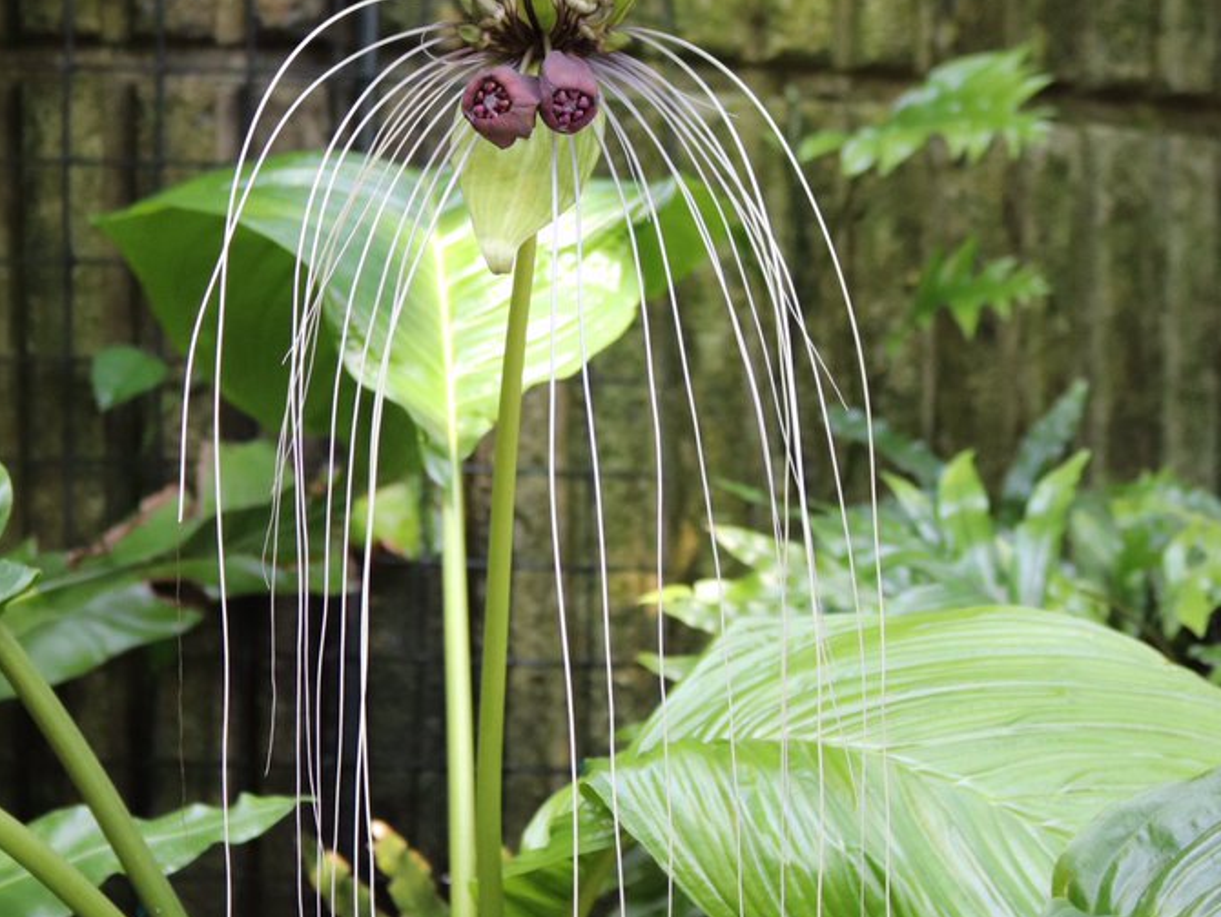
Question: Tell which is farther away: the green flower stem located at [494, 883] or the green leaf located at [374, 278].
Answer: The green leaf, by depth.

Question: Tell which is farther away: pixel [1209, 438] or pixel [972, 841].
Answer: Pixel [1209, 438], by depth.

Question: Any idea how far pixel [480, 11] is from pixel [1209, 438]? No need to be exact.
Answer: 4 ft

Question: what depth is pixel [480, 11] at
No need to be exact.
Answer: Estimated at 4 ft.

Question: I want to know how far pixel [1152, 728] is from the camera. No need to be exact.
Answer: The camera is 4 ft from pixel [1152, 728].

